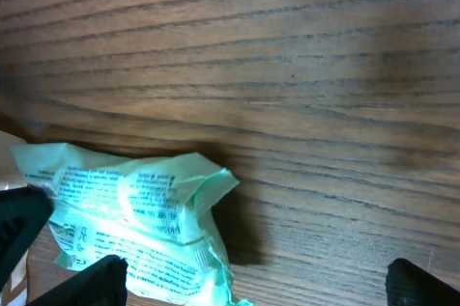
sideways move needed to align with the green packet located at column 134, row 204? 5 centimeters left.
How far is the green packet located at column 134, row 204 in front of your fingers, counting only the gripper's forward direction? 4 centimeters.
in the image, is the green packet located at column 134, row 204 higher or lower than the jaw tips Higher.
